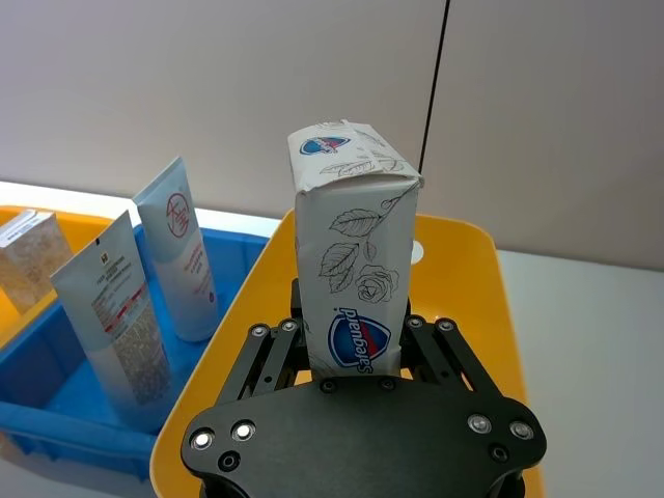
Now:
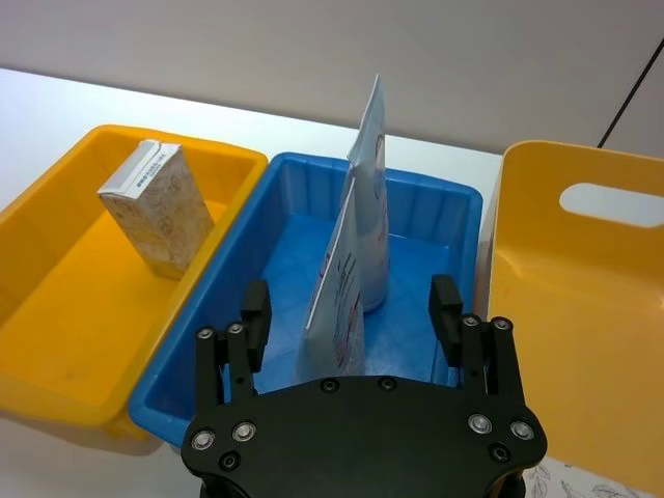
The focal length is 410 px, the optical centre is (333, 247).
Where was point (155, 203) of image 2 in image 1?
[23, 254]
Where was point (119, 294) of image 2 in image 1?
out of view
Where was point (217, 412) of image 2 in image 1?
on the gripper
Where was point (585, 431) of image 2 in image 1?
hidden
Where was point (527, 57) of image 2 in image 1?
hidden
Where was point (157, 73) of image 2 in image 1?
[66, 171]
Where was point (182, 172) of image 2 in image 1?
[53, 234]
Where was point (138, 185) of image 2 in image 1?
[8, 238]
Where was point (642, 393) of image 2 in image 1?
hidden
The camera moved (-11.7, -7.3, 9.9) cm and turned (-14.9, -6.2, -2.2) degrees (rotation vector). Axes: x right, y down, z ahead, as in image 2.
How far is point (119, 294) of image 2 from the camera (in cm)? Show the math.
Match in image 1: out of view, so can't triangulate
Depth ≈ 35.2 cm
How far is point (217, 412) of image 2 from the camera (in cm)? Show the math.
Match in image 1: it moves with the camera, so can't triangulate
Depth ≈ 11.6 cm
